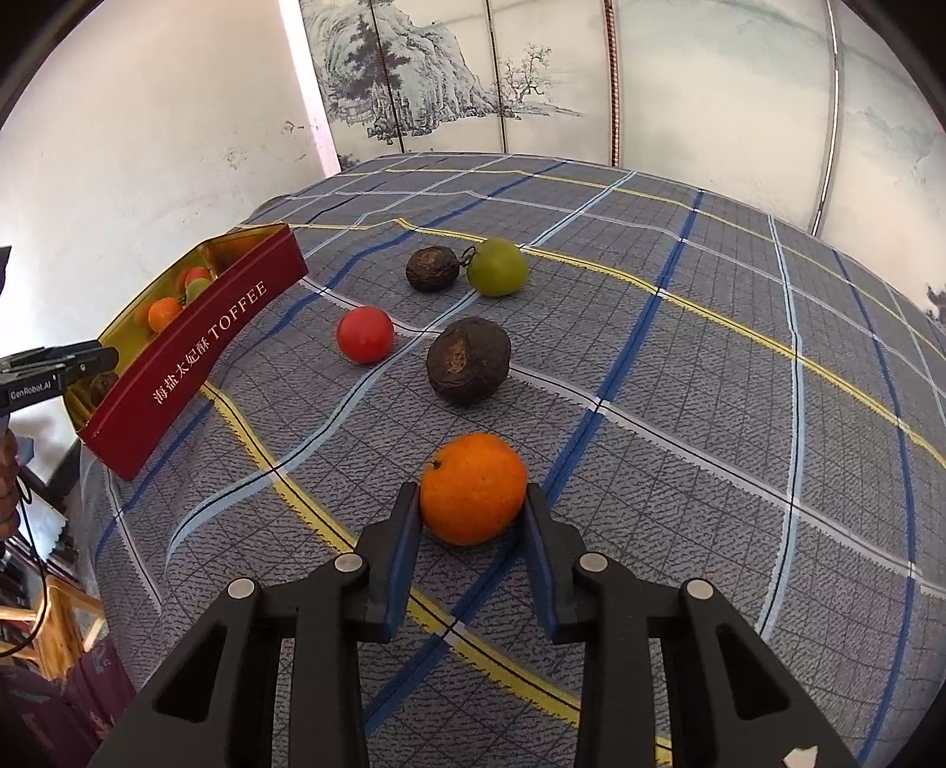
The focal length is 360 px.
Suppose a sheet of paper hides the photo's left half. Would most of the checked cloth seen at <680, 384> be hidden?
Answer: no
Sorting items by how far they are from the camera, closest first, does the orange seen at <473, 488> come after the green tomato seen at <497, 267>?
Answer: no
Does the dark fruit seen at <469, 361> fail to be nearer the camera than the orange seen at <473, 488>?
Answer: yes
